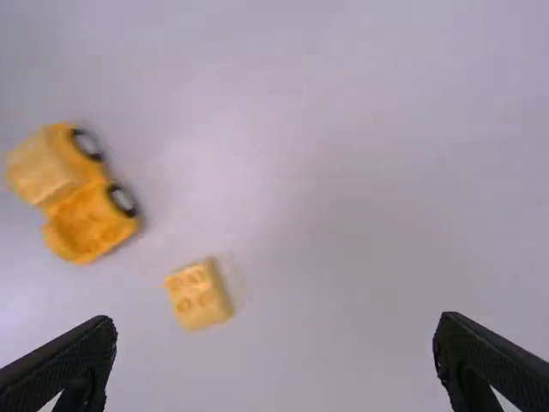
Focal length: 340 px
Input: gap between jaw tips and the yellow block seen at <195, 287> in mm?
Output: 150 millimeters
